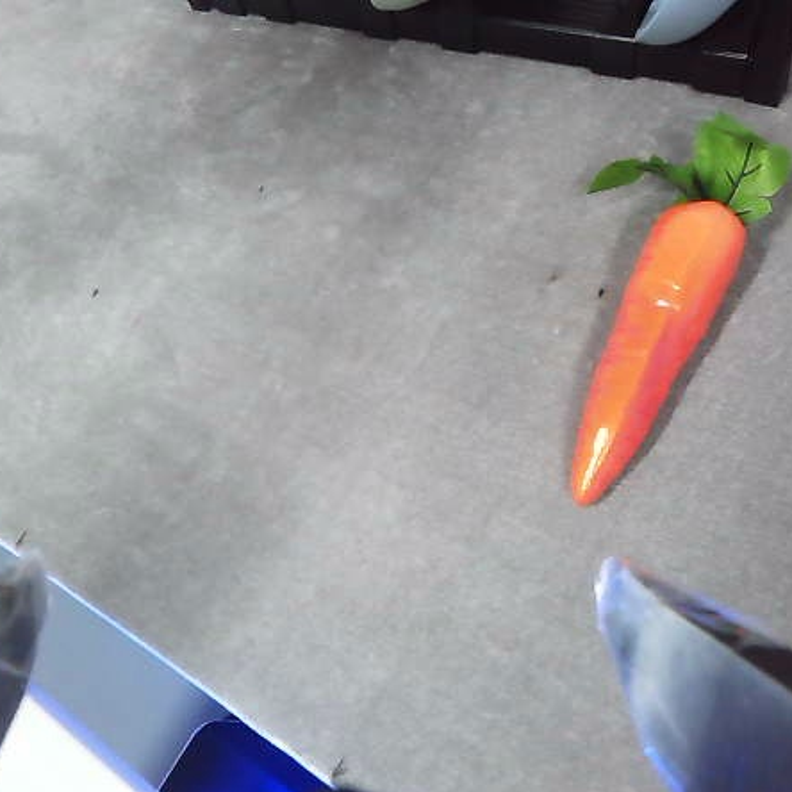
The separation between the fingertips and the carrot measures 0.31 m.
